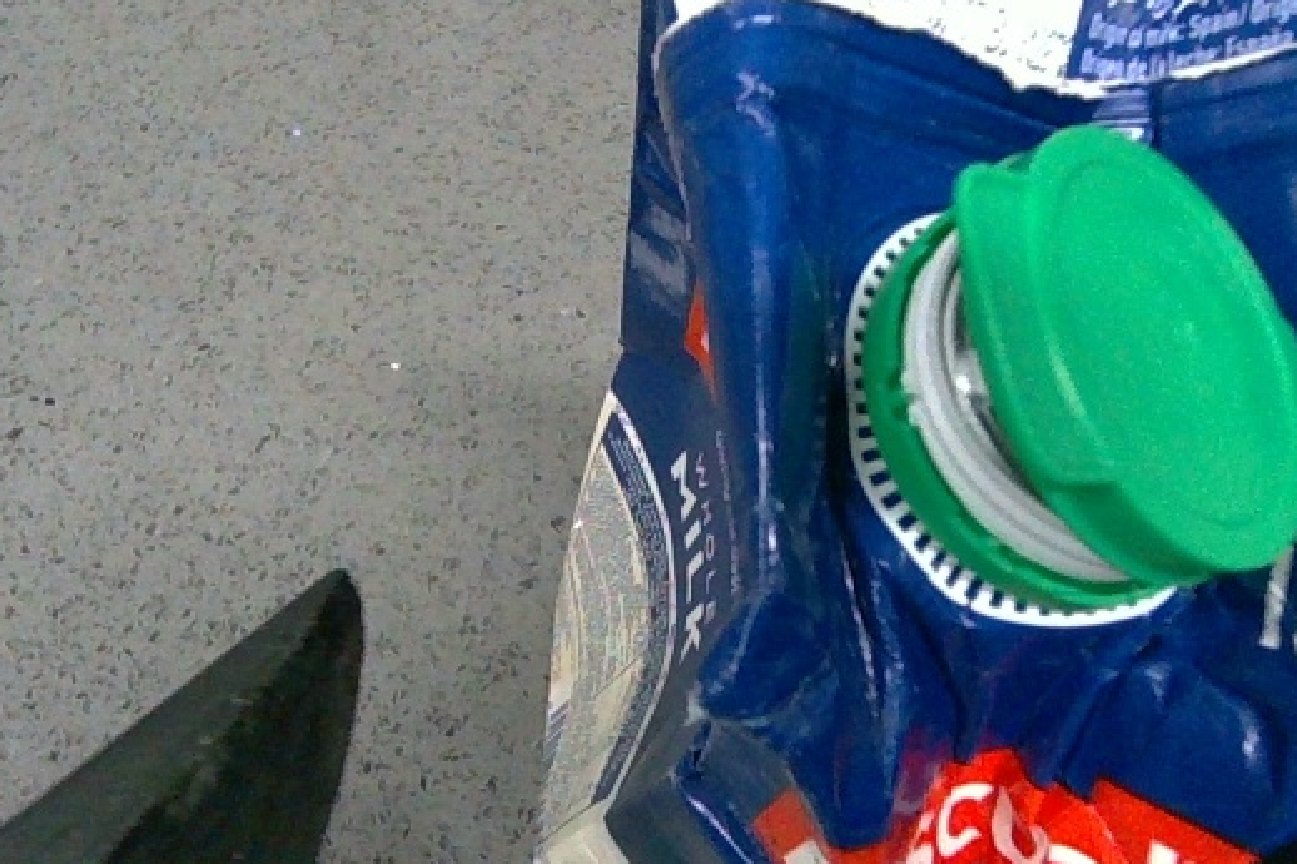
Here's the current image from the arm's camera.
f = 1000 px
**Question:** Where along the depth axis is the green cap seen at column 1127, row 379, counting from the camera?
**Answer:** 2.3 inches

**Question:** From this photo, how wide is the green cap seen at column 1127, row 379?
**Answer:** 1.2 inches

